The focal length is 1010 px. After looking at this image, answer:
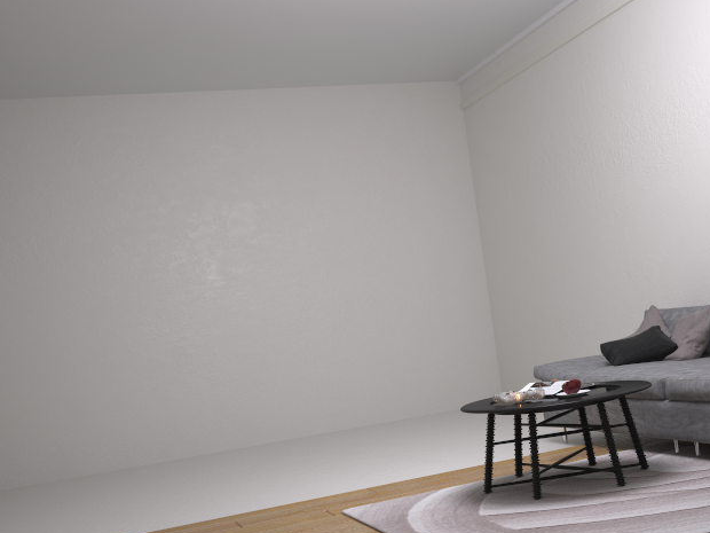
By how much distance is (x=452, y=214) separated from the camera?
9.97 m

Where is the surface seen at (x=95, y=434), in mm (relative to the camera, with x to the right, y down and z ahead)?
(-2187, 1438, 8896)

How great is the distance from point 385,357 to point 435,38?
2.99 m

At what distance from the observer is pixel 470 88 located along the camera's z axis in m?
9.88

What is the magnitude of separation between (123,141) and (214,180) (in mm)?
832

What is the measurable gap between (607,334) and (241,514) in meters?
3.58

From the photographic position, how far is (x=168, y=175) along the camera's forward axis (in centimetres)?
928

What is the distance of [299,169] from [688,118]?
4.09 metres

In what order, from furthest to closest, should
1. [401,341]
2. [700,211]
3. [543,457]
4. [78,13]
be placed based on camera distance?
[401,341] > [78,13] > [700,211] > [543,457]

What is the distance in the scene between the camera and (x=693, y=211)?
657 centimetres

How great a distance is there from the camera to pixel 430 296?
32.2 ft

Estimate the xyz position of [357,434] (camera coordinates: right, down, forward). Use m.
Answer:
(0.03, 1.46, 8.81)

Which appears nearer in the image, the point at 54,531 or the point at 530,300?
the point at 54,531

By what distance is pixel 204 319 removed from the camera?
364 inches

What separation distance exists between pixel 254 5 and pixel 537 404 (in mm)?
3918

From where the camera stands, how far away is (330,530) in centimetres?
463

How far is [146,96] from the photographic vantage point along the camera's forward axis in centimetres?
930

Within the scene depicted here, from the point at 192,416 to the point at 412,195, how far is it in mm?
2922

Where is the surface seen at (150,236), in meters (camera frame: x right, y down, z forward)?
(-1.77, -0.25, 9.18)

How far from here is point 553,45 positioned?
813 cm

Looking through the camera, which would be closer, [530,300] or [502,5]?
[502,5]

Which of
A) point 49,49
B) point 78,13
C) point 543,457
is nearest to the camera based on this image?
point 543,457

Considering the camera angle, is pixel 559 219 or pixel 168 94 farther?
pixel 168 94
